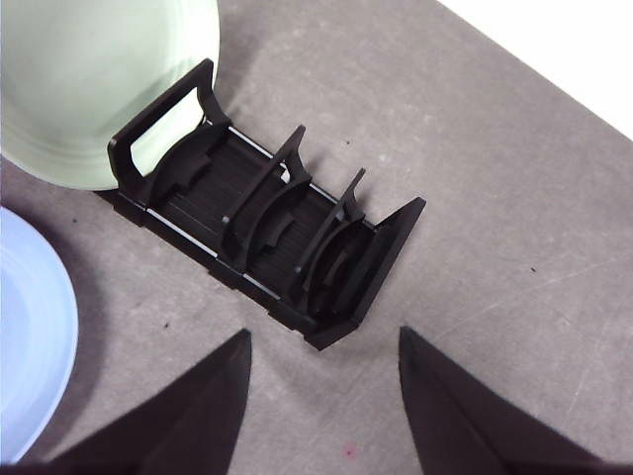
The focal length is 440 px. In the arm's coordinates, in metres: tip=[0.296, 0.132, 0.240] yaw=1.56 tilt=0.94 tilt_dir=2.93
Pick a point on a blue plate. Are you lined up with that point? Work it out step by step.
Blue plate: pixel (38, 317)
Spot straight below the gripper: (237, 437)
Gap right in the image ≈ -0.133 m
Gap up in the image ≈ 0.062 m
Image right, in the arm's axes = (cos(yaw), sin(yaw)) = (cos(1.56), sin(1.56)) = (0.011, 1.000)
Image up, in the arm's axes = (-sin(yaw), cos(yaw)) = (-1.000, 0.011)
Move = gap right × image right + gap up × image up = -0.133 × (0.011, 1.000) + 0.062 × (-1.000, 0.011) = (-0.063, -0.132) m
New position = tip + move = (0.296, 0.132) + (-0.063, -0.132) = (0.233, 0.000) m
Length of the move = √((-0.063)² + (-0.132)²) = 0.146 m
Lined up (within 0.02 m)? 0.146 ≥ 0.02, so no
